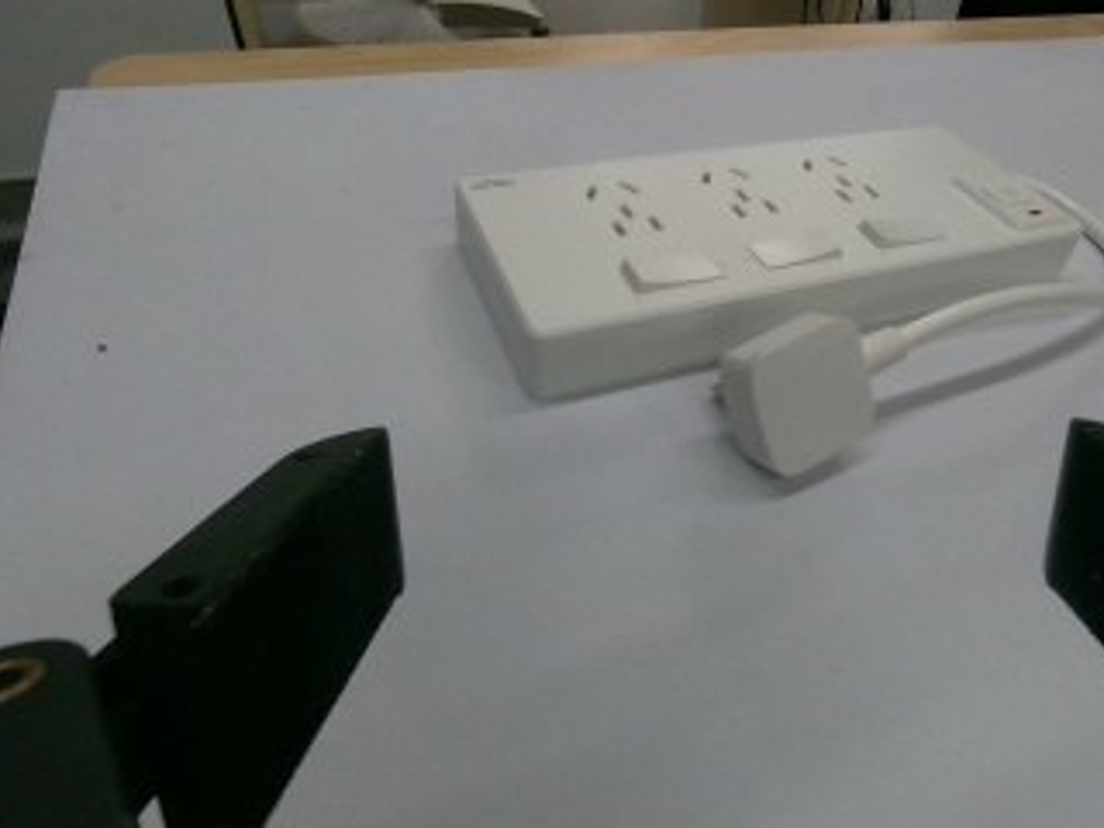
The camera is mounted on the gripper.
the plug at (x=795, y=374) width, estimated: 1.6 in
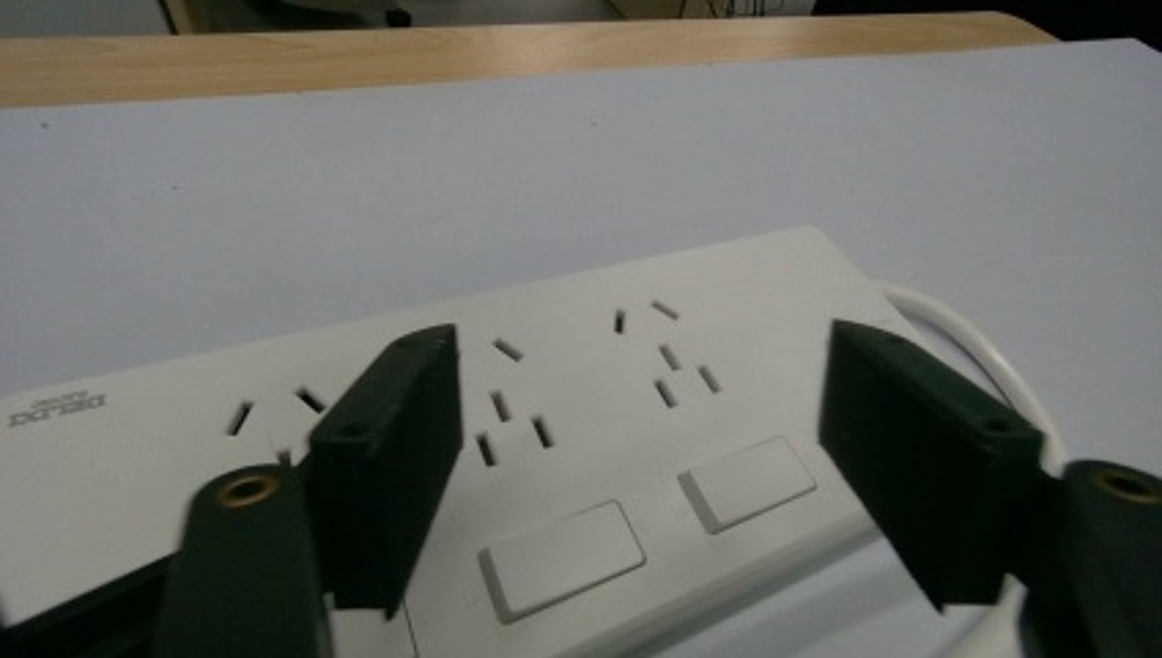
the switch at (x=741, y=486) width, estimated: 0.5 in
